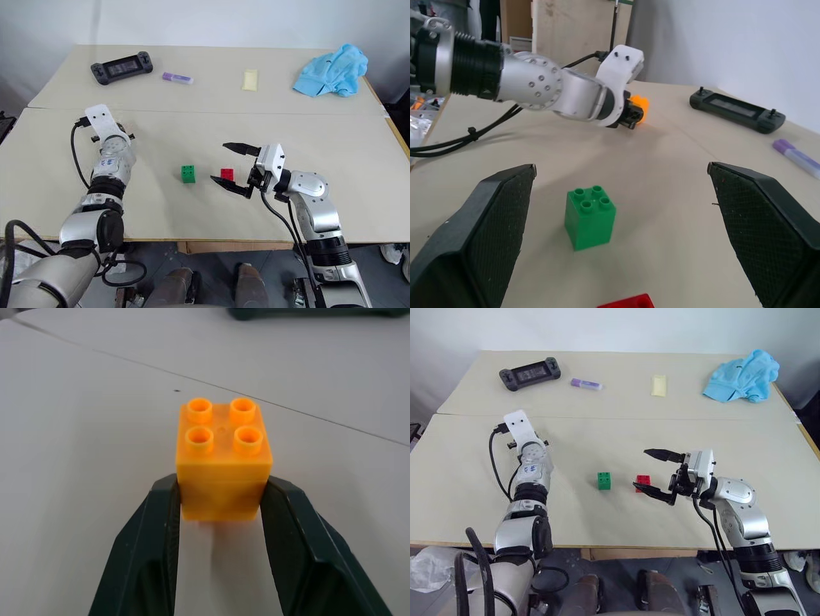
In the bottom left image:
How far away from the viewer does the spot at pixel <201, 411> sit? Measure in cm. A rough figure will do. Maybe 10 cm.
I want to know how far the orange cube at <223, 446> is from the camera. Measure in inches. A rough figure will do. 3 in.
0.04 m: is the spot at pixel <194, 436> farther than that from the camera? yep
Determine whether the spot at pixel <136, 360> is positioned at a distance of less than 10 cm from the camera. nope
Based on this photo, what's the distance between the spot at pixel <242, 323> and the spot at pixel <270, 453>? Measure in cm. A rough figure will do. Best guess: 25 cm.
